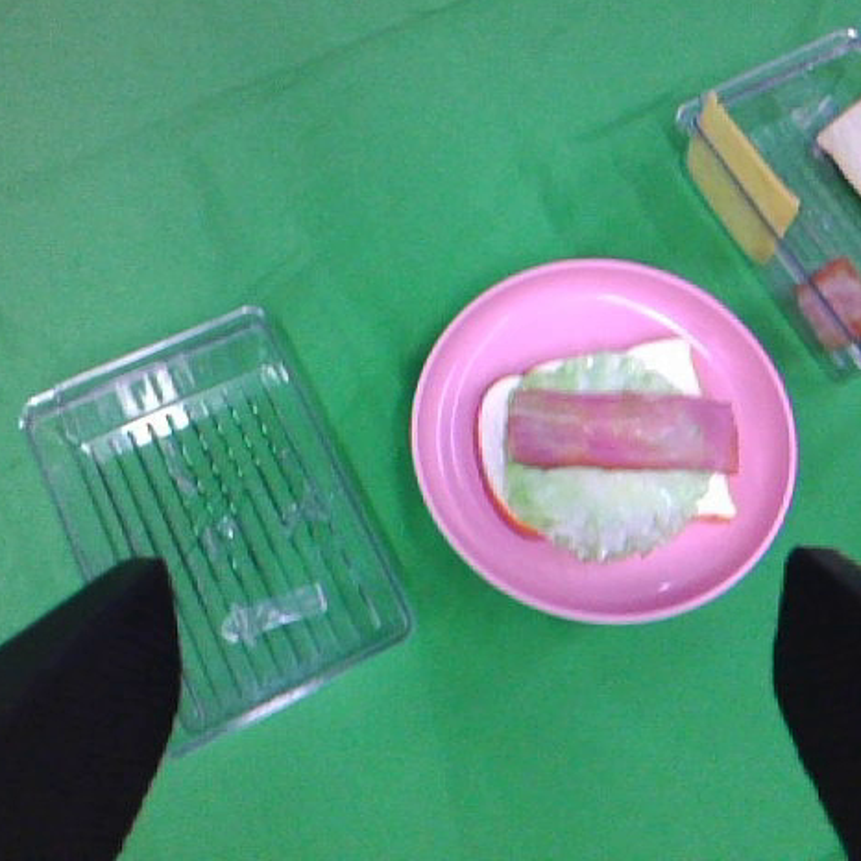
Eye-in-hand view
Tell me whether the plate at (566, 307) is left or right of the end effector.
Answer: Right.
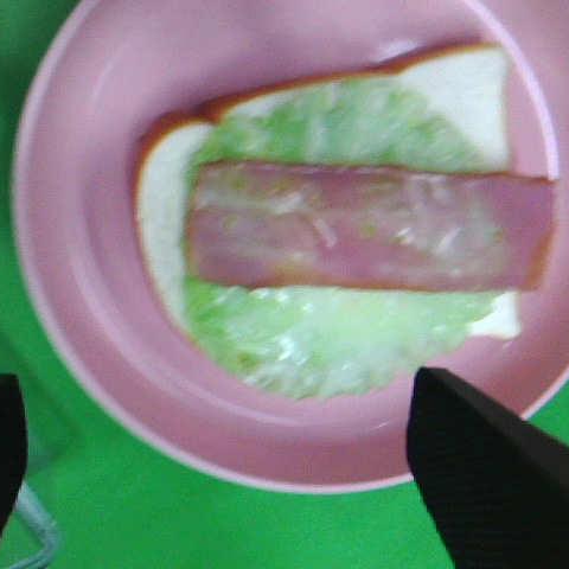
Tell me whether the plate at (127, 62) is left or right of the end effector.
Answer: Left.
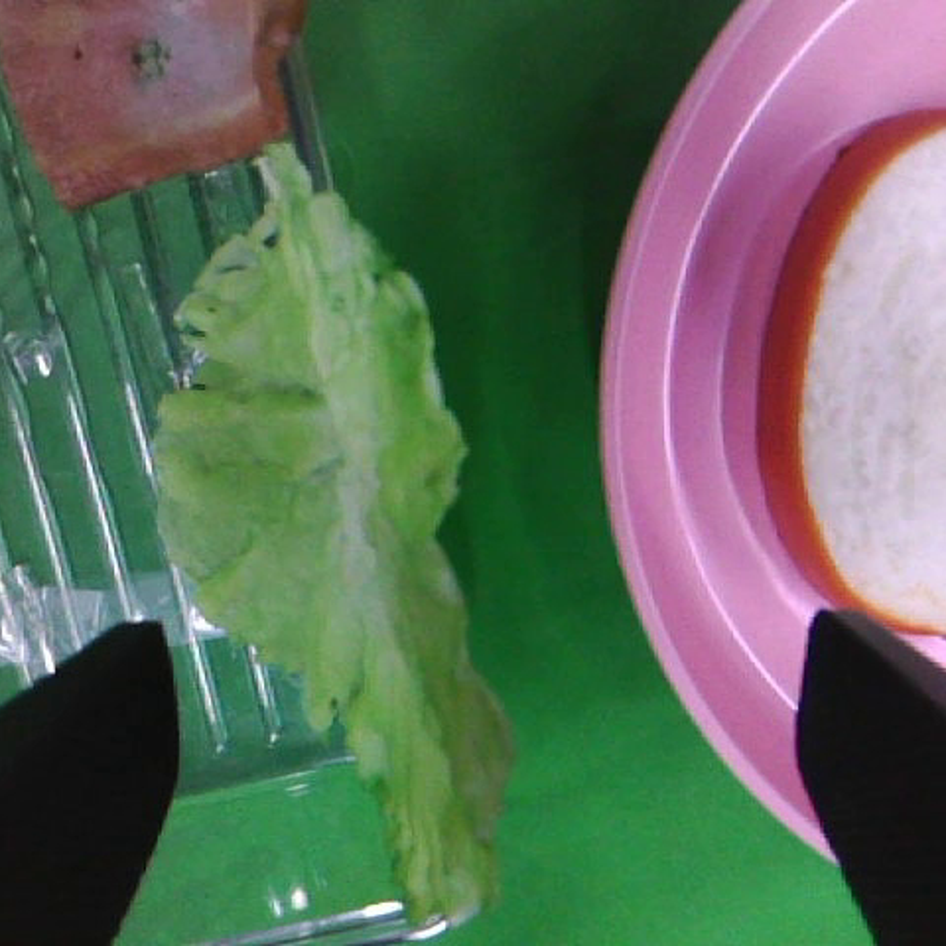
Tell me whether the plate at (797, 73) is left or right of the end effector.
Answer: Right.
